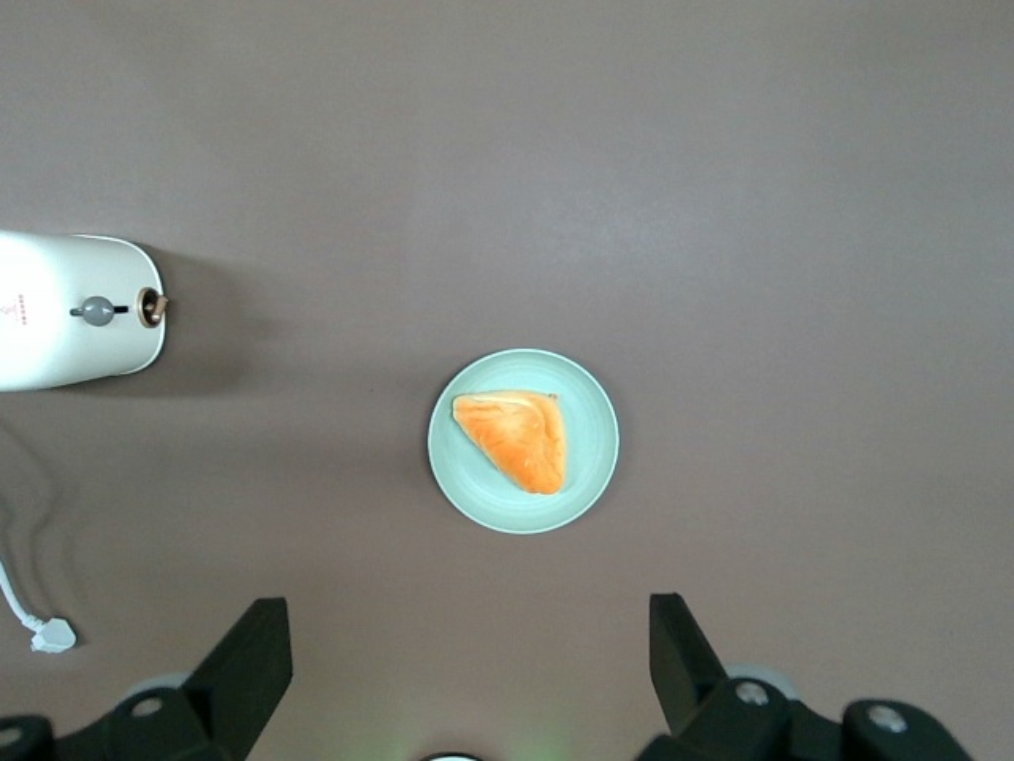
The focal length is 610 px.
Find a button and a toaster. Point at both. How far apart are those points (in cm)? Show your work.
Button: at (99, 309), depth: about 48.8 cm
Toaster: at (64, 341), depth: about 48.3 cm
Difference across the image: about 3.6 cm
Depth difference = 48.8 - 48.3 = 0.5 cm
Distance = sqrt(difference across the image^2 + depth difference^2) = sqrt(3.6^2 + 0.5^2) = 3.6 cm
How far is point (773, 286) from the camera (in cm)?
64.5
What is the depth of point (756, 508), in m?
0.68
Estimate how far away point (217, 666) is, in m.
0.11
